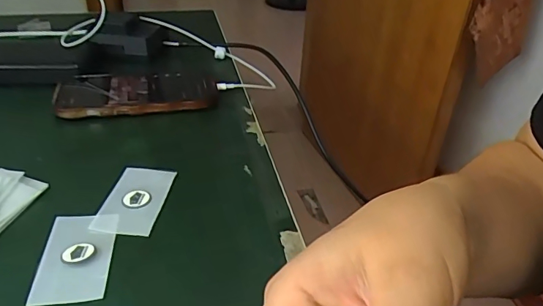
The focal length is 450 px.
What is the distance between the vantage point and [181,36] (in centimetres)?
55.3

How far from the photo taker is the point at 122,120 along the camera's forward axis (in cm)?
41.7

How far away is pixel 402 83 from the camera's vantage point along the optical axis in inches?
45.31

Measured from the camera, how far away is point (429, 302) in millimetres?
143

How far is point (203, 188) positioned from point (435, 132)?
906 millimetres

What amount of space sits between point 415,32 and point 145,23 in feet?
2.436

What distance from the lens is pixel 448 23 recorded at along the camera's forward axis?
1.074m

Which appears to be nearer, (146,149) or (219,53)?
(146,149)

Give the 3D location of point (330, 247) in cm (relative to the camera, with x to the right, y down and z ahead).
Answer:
(2.2, 3.6, 17.1)

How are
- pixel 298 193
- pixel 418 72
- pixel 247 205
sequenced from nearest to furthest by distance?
pixel 247 205 < pixel 418 72 < pixel 298 193

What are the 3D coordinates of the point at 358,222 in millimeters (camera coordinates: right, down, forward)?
(34, 28, 178)

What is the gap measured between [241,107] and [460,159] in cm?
99.7

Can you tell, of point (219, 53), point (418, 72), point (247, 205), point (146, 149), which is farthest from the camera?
point (418, 72)

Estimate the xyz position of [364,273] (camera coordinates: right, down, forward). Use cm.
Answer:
(3.4, 4.4, 16.3)

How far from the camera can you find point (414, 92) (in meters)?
1.173

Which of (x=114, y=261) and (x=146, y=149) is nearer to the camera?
(x=114, y=261)

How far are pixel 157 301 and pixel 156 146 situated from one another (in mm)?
154

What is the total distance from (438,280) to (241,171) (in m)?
0.225

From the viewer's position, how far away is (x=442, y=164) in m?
1.279

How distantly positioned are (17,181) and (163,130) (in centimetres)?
12.0

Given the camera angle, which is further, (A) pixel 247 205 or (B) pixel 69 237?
(A) pixel 247 205

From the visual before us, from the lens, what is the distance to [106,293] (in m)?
0.254

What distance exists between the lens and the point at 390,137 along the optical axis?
122.7cm
